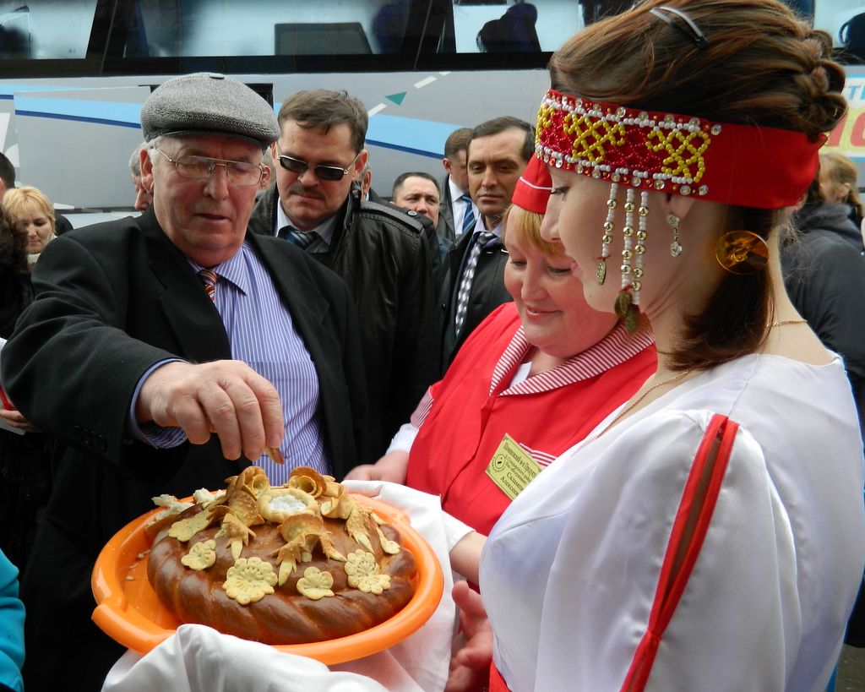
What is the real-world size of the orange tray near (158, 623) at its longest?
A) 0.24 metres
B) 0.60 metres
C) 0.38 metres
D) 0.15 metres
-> C
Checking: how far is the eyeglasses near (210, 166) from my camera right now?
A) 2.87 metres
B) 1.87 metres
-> B
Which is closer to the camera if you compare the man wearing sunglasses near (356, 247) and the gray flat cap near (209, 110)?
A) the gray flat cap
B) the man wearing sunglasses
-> A
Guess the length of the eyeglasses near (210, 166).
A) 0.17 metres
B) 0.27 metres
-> A
